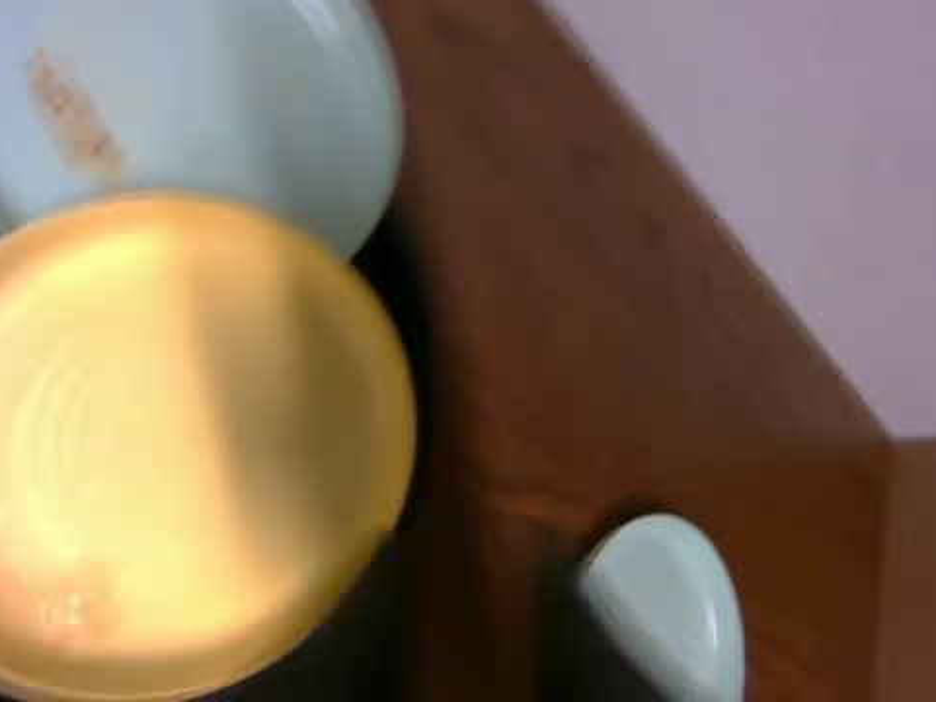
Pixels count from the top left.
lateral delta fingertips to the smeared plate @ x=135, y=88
13.4 centimetres left.

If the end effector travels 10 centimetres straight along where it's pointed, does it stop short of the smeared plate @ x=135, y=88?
Yes.

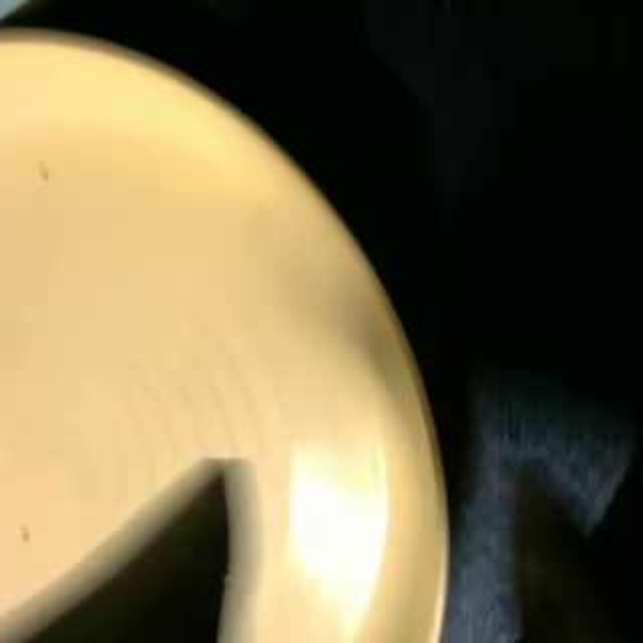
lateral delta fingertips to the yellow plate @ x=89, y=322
5.9 centimetres left.

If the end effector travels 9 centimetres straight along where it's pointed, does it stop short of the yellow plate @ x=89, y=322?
No.

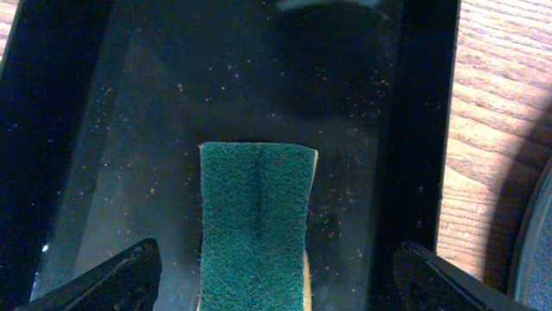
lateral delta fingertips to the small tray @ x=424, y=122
7.0 centimetres right.

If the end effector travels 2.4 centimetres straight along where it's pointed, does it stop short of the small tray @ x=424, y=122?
Yes.

